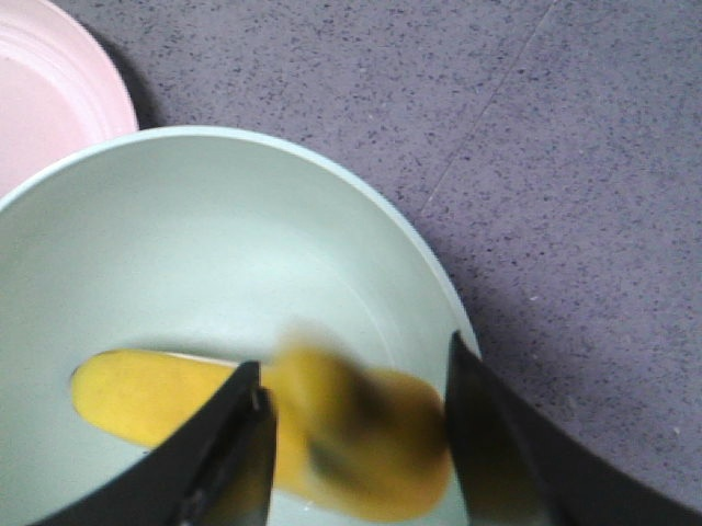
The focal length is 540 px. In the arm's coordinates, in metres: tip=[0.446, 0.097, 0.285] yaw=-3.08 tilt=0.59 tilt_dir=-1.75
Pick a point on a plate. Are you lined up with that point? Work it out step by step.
Plate: pixel (64, 98)
Where the gripper would land: (361, 398)
Offset right in the image ≈ -0.123 m
Offset up in the image ≈ 0.142 m
Image right, in the arm's axes = (cos(yaw), sin(yaw)) = (cos(-3.08), sin(-3.08)) = (-0.998, -0.062)
Image up, in the arm's axes = (-sin(yaw), cos(yaw)) = (0.062, -0.998)
Move = offset right × image right + offset up × image up = -0.123 × (-0.998, -0.062) + 0.142 × (0.062, -0.998) = (0.132, -0.134) m
Target = tip + move = (0.446, 0.097) + (0.132, -0.134) = (0.578, -0.037) m
Distance to move = √(0.132² + (-0.134)²) = 0.188 m
Lined up (within 0.02 m)? 0.188 ≥ 0.02, so no
